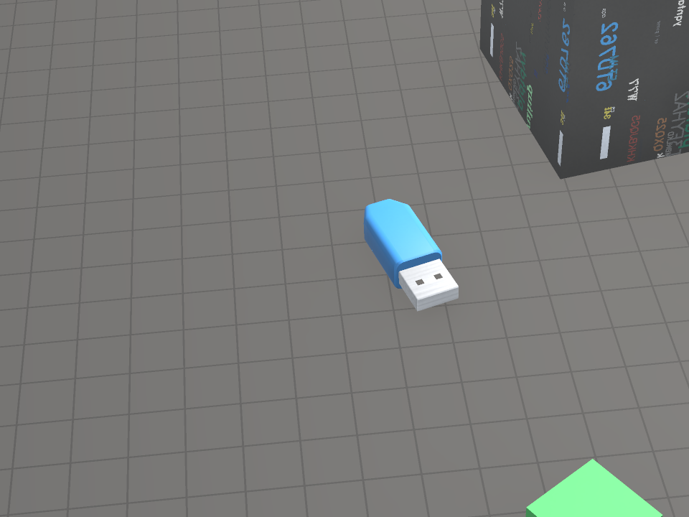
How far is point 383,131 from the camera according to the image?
441 mm

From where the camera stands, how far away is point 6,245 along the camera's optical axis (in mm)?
409

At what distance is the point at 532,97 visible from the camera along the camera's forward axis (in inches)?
16.87

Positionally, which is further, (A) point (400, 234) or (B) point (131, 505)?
(A) point (400, 234)

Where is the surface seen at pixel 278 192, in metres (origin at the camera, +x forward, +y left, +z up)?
(0.422, 0.019, 0.019)

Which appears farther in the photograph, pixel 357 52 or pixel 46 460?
pixel 357 52

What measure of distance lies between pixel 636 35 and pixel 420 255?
84 millimetres

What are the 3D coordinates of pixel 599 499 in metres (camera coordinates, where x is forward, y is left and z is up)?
(0.311, -0.054, -0.051)

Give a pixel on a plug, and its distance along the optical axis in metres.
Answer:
[408, 253], 0.385 metres

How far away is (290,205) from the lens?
41.7cm

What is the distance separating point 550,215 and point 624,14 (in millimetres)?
60

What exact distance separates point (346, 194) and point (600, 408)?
0.343 feet

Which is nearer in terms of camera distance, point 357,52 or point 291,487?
point 291,487

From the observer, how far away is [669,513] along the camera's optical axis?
33.3 centimetres

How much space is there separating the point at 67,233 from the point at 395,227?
0.094 meters

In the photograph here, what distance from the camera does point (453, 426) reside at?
35.4 cm

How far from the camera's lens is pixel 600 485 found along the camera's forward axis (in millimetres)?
314

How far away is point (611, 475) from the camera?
12.43 inches
